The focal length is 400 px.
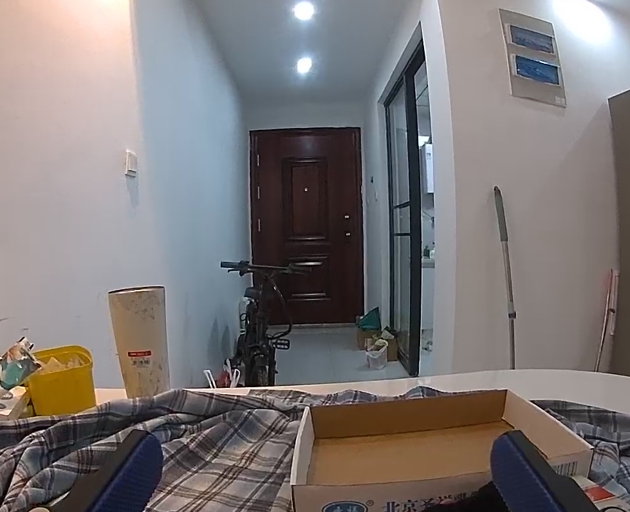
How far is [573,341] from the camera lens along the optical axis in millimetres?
1605

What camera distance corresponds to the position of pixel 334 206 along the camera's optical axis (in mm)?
4337

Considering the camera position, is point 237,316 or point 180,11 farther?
point 237,316

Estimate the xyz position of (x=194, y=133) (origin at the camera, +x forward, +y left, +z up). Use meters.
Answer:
(2.200, 0.706, 0.742)

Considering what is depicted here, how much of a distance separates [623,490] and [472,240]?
145.9 cm

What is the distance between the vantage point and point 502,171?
1596 mm

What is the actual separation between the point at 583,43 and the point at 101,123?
2.306m

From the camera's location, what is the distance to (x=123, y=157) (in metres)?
1.298

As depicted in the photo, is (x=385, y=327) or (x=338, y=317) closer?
(x=385, y=327)

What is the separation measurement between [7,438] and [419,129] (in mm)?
2802

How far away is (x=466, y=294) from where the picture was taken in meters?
1.601

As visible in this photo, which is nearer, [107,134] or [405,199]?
[107,134]

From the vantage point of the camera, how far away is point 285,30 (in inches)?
99.83

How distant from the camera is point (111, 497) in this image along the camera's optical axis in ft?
0.225

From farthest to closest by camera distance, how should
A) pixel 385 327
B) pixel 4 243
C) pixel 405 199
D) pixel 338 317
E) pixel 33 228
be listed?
pixel 338 317, pixel 385 327, pixel 405 199, pixel 33 228, pixel 4 243

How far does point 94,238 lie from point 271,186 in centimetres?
329.9

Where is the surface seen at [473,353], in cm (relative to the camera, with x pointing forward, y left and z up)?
(160.1, -70.0, -41.3)

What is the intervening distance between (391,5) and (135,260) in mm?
2091

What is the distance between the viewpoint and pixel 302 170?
4319 mm

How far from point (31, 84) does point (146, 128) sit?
77.8cm

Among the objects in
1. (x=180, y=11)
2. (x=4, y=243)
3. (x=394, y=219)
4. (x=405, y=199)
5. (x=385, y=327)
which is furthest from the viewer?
(x=385, y=327)

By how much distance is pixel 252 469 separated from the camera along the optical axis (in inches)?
13.48

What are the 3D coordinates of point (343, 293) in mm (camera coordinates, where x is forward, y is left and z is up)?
(4353, -319, -414)
